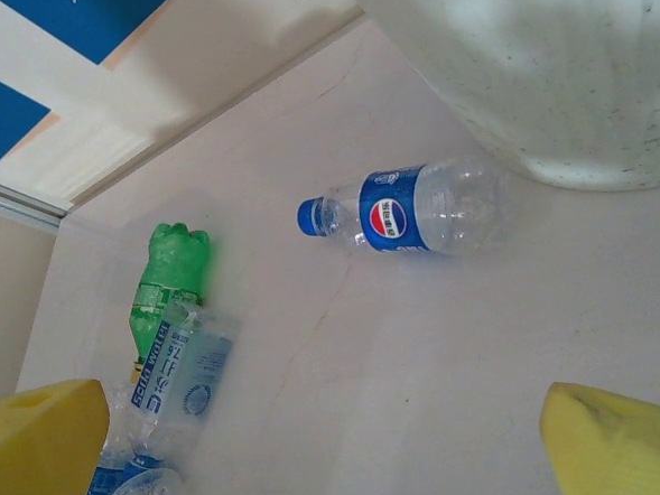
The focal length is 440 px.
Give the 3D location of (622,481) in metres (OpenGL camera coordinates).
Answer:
(0.047, -0.038, -0.072)

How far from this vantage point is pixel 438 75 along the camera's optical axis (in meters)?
0.209

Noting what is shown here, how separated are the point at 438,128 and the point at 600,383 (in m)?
0.213

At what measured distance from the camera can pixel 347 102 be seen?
429mm

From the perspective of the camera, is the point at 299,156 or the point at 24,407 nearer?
the point at 24,407

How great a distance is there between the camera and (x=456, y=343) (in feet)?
0.937

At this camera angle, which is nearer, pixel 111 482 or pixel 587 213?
pixel 587 213

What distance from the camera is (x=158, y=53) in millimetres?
530

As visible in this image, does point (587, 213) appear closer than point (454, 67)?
No

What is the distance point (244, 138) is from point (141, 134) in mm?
236

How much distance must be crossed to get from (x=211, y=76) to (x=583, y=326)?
509mm

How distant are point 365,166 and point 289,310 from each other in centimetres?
14.2

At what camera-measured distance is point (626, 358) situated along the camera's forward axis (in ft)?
0.754

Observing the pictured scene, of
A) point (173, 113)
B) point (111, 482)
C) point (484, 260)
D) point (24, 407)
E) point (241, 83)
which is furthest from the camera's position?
point (173, 113)

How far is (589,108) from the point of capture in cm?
18.7

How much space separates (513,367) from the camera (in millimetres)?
260

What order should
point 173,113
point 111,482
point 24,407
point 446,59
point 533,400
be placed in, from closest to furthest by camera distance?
point 24,407
point 446,59
point 533,400
point 111,482
point 173,113

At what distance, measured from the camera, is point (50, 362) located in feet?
2.039

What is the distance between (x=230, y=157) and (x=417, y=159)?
254mm

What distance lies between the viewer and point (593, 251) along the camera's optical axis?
0.256 m

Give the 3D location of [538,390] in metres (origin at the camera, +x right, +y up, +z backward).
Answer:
(0.117, -0.080, -0.249)

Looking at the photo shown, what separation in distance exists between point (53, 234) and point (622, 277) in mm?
915

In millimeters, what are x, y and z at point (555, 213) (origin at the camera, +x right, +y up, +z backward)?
(140, 21, -277)
